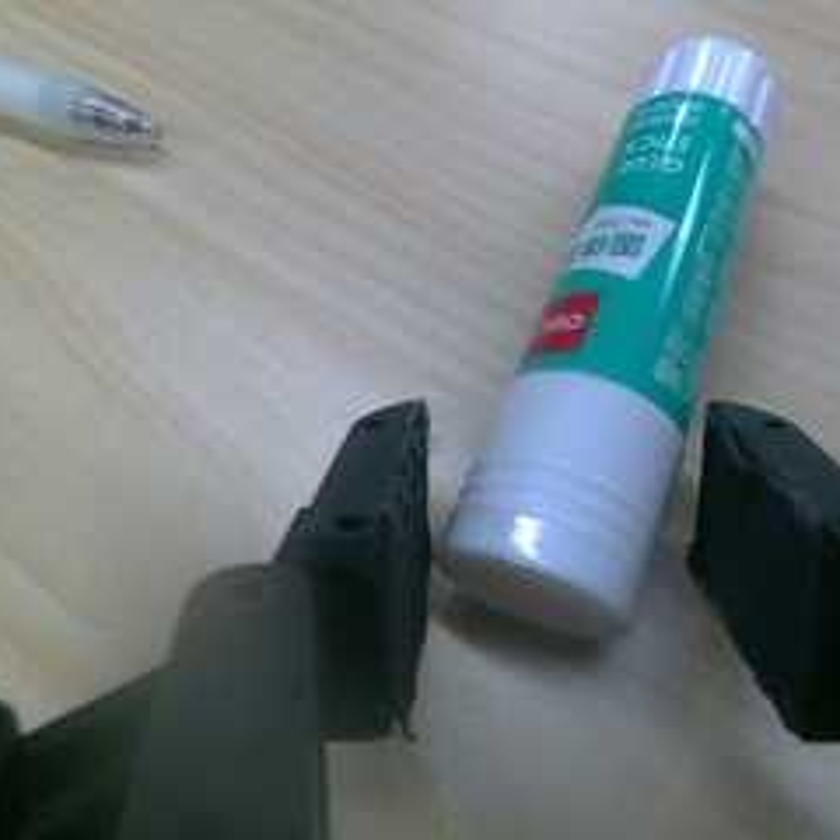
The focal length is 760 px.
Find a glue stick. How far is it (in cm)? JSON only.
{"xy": [624, 344], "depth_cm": 9.6}
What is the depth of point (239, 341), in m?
0.128
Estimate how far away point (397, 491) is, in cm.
7.9
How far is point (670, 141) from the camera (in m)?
0.114
